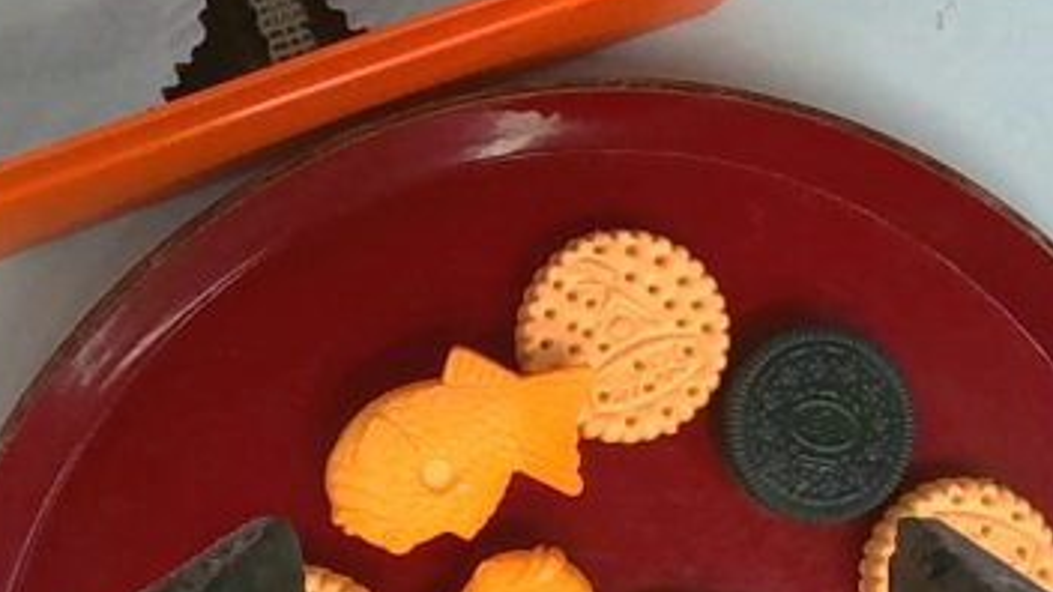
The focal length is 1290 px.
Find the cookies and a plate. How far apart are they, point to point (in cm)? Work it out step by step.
Cookies: pixel (623, 333), depth ≈ 28.9 cm
Plate: pixel (231, 360), depth ≈ 28.4 cm
Offset in the image plane ≈ 8.7 cm
Depth offset = 28.9 − 28.4 = 0.5 cm
Straight-line distance = √(offset in the image plane² + depth offset²) = √(8.7² + 0.5²) = 8.7 cm
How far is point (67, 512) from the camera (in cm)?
27.8
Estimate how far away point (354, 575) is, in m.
0.286
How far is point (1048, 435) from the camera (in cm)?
31.5
